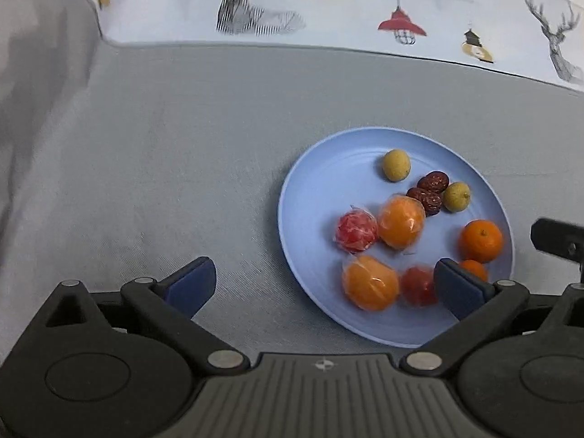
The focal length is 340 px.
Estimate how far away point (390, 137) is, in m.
0.314
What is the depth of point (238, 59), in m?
0.384
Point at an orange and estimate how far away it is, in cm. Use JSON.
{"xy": [482, 239], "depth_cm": 24.8}
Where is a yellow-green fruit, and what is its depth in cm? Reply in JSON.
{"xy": [396, 163], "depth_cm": 29.5}
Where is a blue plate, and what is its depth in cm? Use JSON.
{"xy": [338, 173], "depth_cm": 29.6}
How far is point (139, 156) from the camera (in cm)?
27.5
